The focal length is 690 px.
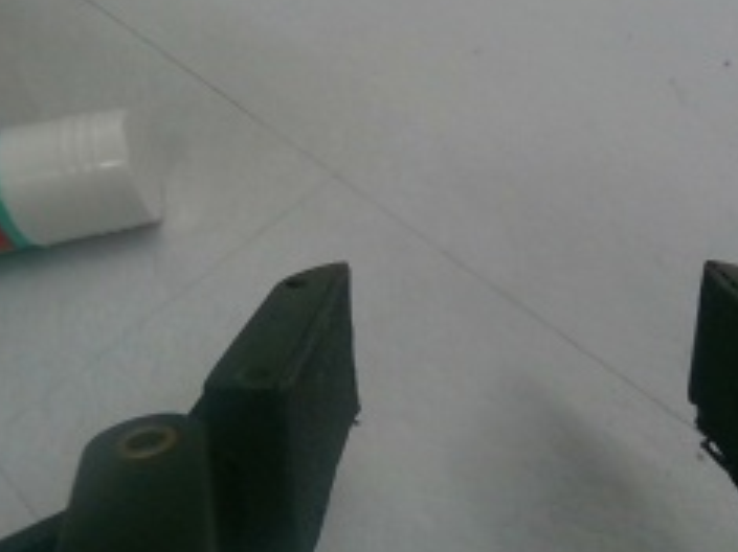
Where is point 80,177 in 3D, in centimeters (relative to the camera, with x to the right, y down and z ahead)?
(-5.9, -2.0, 15.0)

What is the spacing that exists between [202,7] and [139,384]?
12.7cm

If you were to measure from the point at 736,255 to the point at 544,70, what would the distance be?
0.251ft

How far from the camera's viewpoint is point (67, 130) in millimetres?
152

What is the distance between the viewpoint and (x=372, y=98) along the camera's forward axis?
18.9cm

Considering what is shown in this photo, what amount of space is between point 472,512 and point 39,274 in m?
0.11

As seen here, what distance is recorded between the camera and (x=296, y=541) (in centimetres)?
7.5

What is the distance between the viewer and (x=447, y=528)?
12.3cm

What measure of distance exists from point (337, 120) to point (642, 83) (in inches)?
3.41

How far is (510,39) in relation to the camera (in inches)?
7.85

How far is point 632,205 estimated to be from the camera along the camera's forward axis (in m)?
0.16

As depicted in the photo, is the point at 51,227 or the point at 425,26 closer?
the point at 51,227

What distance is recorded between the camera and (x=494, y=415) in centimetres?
13.4

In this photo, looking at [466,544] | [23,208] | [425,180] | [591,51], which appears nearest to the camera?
[466,544]

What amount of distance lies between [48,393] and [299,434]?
92 mm

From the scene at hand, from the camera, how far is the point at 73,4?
8.81 inches

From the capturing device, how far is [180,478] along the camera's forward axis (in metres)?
0.06

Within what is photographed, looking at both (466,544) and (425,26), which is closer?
(466,544)

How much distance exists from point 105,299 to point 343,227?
0.179 feet

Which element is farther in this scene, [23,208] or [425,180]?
[425,180]

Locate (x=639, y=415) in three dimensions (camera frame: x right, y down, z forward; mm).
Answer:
(54, 28, 131)

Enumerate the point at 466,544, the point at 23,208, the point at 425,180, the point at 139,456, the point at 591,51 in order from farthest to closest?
the point at 591,51
the point at 425,180
the point at 23,208
the point at 466,544
the point at 139,456

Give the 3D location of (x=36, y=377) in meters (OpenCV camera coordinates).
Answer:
(-0.067, 0.021, 0.150)
